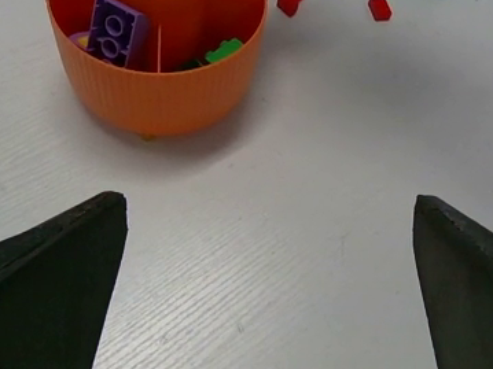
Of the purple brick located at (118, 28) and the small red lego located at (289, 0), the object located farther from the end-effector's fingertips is the small red lego.
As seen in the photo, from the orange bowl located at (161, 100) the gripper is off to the right.
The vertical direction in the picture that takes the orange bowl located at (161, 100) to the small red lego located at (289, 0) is up.
